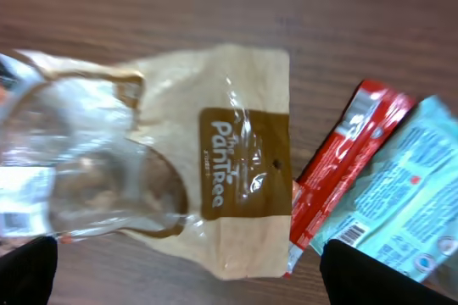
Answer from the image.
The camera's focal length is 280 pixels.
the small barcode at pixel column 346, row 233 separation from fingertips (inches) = 5.9
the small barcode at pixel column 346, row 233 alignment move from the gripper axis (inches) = right 4.3, down 2.4
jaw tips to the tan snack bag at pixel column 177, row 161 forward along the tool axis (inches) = 3.3
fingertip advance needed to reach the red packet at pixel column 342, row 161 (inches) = 3.9
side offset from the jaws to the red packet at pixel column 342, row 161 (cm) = right 10.4
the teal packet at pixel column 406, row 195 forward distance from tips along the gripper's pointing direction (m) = 0.081
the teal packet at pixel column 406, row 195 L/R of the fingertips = right
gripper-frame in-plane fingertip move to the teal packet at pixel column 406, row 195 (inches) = right 5.6, down 1.2
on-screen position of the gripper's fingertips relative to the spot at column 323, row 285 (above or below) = above
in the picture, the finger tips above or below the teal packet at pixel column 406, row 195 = below
